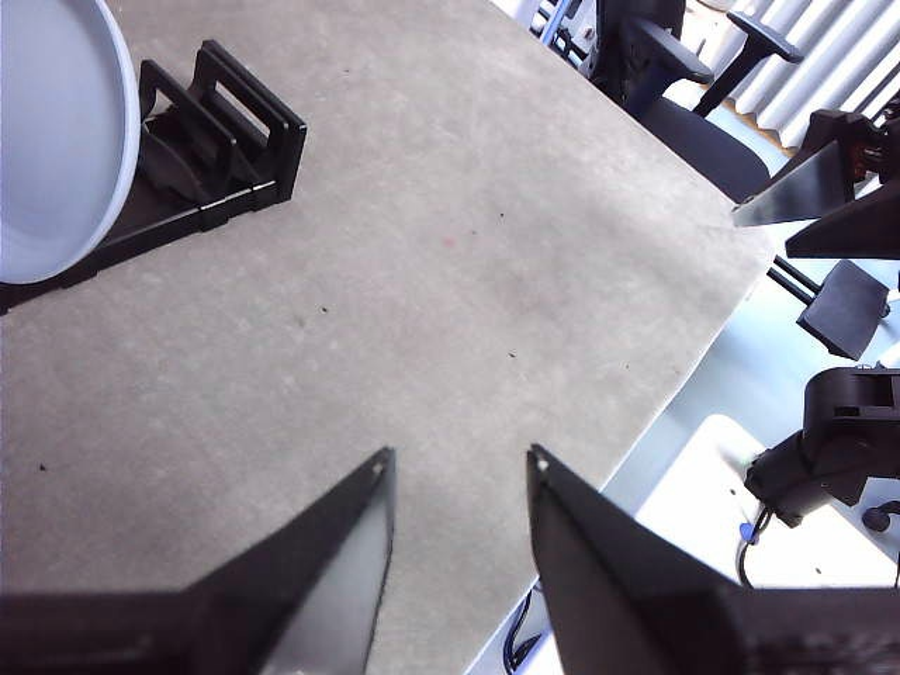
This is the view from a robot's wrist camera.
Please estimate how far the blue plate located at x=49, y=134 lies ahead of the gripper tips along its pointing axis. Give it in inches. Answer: 12 in
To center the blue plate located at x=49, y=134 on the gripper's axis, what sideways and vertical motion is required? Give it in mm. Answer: 254 mm left; 52 mm up
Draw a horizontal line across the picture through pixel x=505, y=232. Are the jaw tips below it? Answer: yes
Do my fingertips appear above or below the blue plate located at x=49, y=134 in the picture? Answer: below
